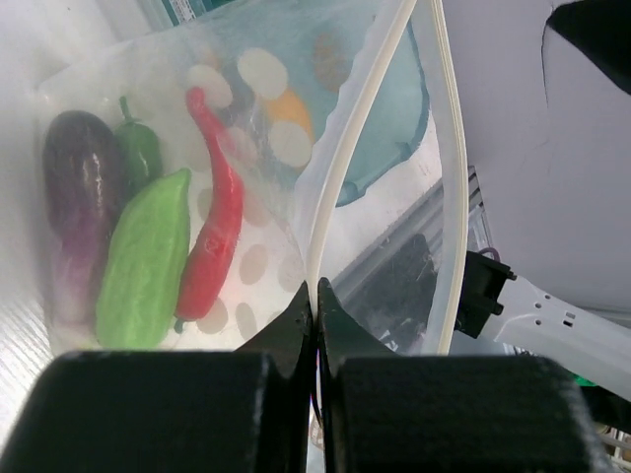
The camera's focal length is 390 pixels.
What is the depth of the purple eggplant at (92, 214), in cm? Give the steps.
Real span ≈ 5.2 cm
Endpoints: (48, 218), (120, 213)
Span in pixels = √((120 − 48)² + (218 − 213)²) = 72 px
Distance = focal length × real span ÷ span in pixels = 390 × 5.2 ÷ 72 = 28.2 cm
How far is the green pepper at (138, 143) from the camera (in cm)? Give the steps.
Real span ≈ 3.1 cm
Endpoints: (120, 148), (157, 138)
Span in pixels = √((157 − 120)² + (148 − 138)²) = 38 px
Distance = focal length × real span ÷ span in pixels = 390 × 3.1 ÷ 38 = 31.8 cm
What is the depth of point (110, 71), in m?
0.294
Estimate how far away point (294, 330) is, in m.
0.095
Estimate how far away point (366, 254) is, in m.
0.497
